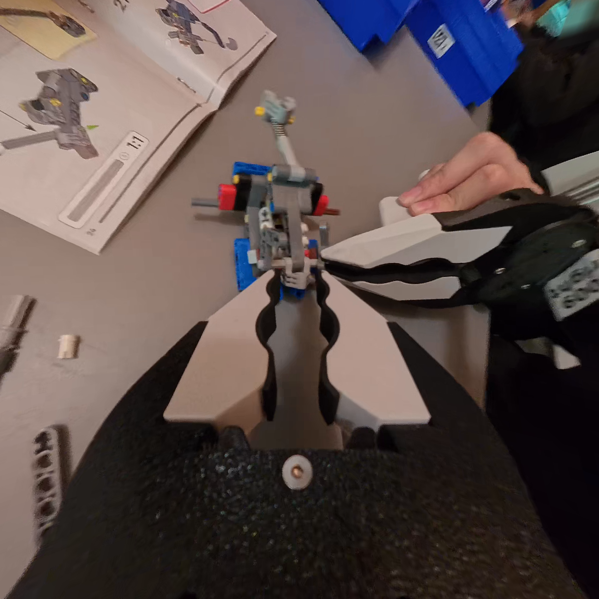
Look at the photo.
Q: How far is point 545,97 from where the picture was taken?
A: About 27.5 inches
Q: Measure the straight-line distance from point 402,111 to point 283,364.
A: About 14.9 inches
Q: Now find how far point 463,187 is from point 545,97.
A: About 37.1 inches
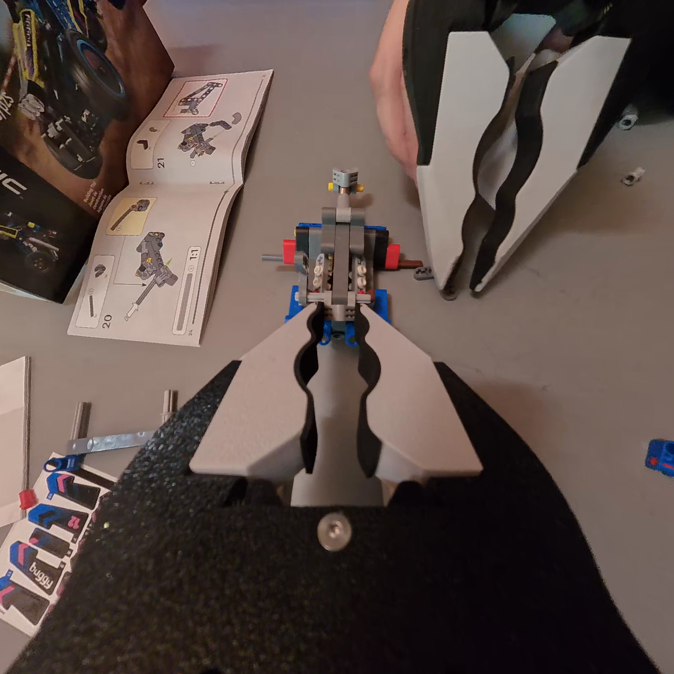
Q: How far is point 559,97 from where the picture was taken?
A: About 4.3 inches
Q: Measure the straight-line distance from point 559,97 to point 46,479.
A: About 12.7 inches
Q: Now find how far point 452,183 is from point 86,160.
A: About 10.0 inches
